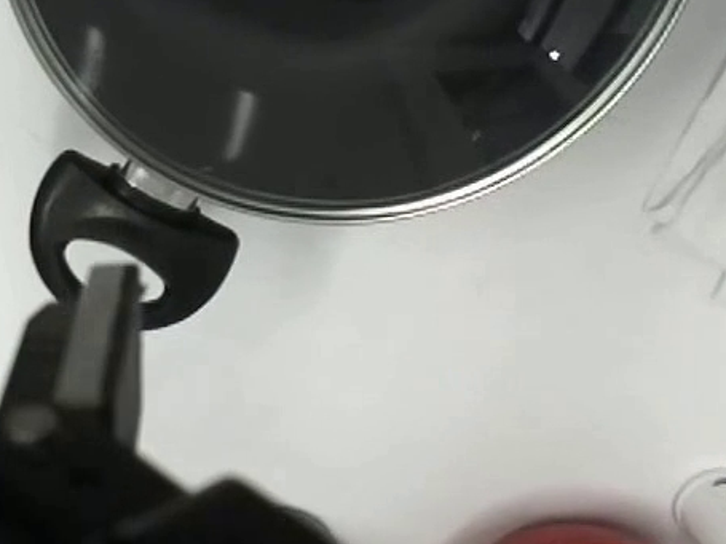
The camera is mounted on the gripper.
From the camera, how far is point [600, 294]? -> Roughly 61 cm.
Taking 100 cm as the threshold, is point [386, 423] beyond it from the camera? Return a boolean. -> False
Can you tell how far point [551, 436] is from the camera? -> Roughly 65 cm.
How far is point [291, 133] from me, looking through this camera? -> Roughly 45 cm.
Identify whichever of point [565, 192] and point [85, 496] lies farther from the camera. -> Point [565, 192].
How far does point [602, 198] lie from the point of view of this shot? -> Roughly 58 cm.
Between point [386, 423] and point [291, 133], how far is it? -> Roughly 24 cm.
